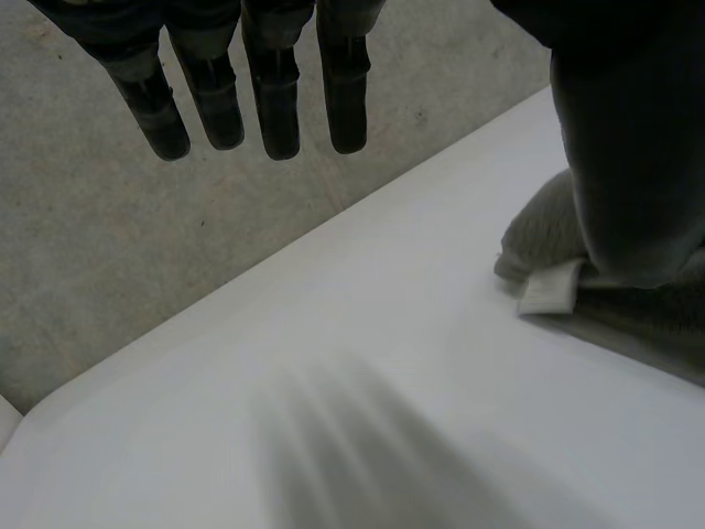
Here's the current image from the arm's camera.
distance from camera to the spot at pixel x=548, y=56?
33.6 in.
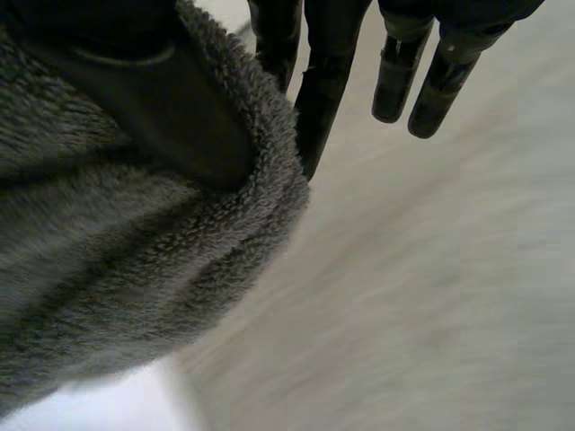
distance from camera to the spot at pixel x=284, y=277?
23.5 in.
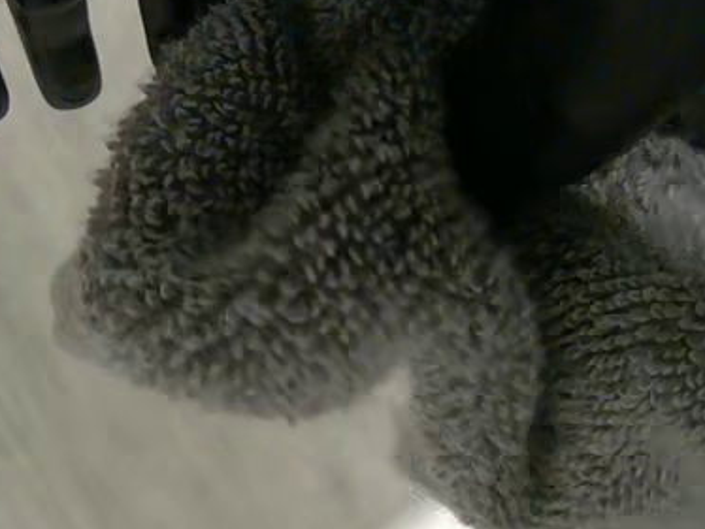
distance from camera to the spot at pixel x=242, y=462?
24.3 in.
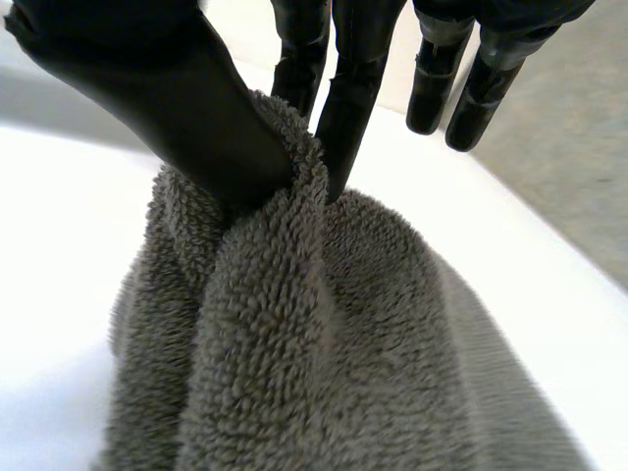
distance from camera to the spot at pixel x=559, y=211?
24.8 in.
